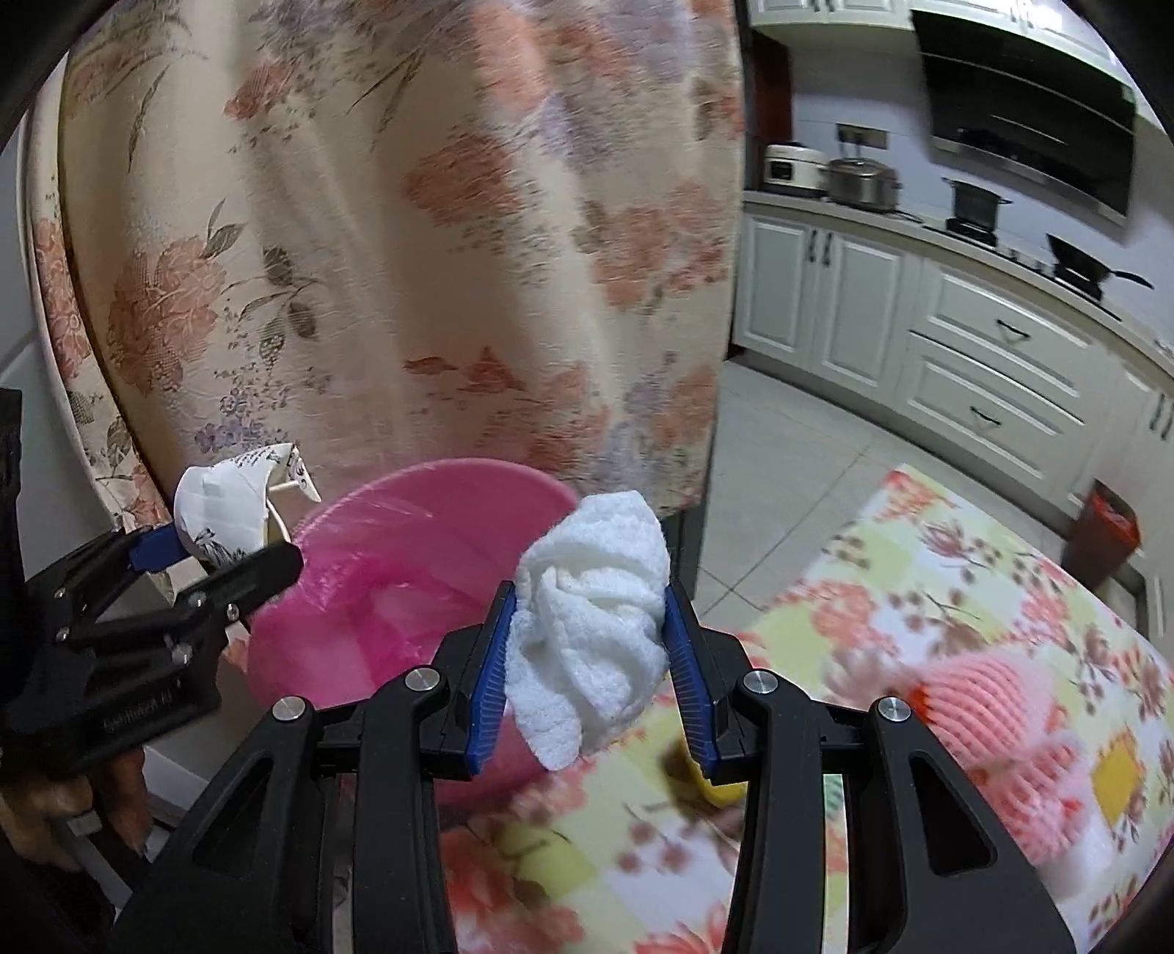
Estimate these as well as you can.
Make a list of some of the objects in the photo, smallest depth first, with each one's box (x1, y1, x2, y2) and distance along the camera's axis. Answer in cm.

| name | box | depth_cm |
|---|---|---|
| yellow object | [679, 735, 748, 808] | 18.1 |
| pink trash bin | [247, 459, 577, 809] | 37.2 |
| white rice cooker | [763, 142, 829, 197] | 130.5 |

